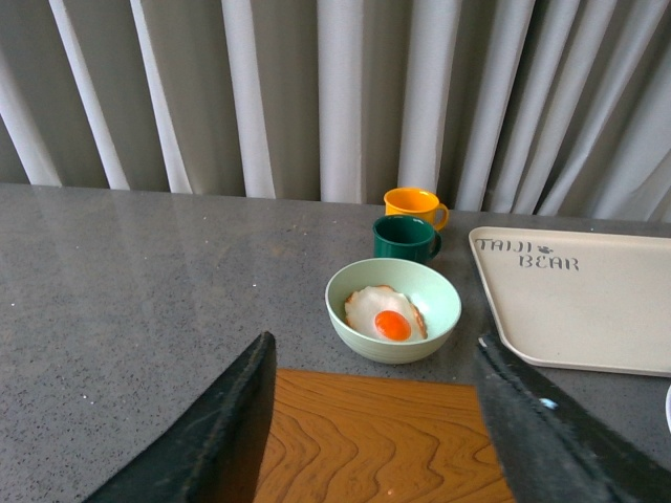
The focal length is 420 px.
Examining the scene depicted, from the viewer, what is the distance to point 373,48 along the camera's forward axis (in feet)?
1.886

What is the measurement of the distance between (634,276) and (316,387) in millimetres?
455

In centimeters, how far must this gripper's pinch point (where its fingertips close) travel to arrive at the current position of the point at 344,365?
31.4

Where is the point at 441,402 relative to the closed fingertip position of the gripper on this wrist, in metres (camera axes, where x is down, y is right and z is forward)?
(0.103, 0.083, 0.254)

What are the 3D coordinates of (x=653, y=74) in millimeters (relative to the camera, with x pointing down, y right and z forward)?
(-251, 438, 570)

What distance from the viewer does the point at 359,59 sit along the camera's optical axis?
566 mm

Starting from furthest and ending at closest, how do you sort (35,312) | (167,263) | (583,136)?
(583,136), (167,263), (35,312)

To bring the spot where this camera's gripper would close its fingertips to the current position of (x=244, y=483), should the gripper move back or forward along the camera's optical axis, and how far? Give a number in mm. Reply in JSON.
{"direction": "back", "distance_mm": 23}

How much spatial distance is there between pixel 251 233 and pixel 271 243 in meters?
0.046

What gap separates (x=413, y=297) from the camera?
1.519 feet

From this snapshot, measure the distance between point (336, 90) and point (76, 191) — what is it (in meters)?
0.503

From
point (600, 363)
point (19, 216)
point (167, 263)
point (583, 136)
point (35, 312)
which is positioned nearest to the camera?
point (600, 363)

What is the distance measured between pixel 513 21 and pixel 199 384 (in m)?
0.561

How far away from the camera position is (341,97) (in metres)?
0.605

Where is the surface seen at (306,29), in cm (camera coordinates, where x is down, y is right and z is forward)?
(-32.2, -4.0, 58.7)

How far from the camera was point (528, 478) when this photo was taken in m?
0.076

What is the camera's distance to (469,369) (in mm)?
406

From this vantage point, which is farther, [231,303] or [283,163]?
[283,163]

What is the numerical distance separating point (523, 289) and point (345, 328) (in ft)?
0.883

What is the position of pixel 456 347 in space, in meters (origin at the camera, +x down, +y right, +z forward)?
(0.092, 0.125, 0.430)

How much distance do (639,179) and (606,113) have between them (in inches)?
4.90

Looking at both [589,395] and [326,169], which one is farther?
[326,169]

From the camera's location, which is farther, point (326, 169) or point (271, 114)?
point (326, 169)

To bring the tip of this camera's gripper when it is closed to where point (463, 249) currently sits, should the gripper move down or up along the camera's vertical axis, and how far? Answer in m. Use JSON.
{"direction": "up", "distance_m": 0.033}

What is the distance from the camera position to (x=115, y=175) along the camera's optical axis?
722 millimetres

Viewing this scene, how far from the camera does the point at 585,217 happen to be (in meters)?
0.712

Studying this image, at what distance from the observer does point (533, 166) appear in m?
0.647
